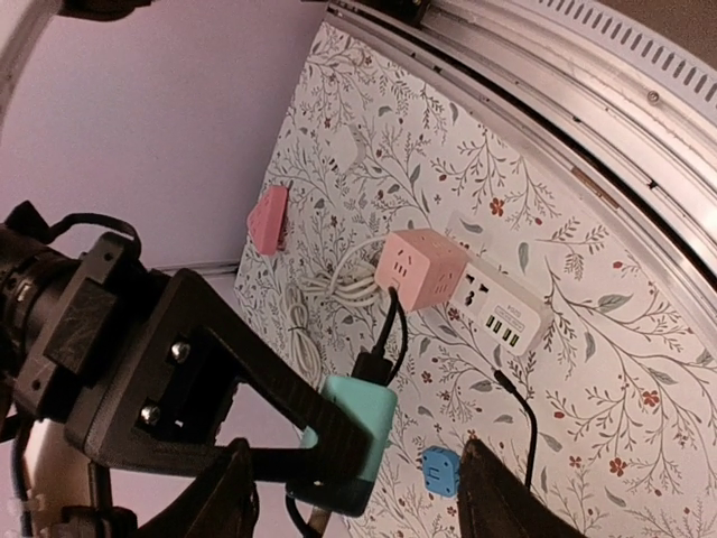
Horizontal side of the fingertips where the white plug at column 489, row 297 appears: right
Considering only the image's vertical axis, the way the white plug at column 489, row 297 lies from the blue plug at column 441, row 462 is up.
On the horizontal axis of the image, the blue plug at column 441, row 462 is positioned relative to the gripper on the right.
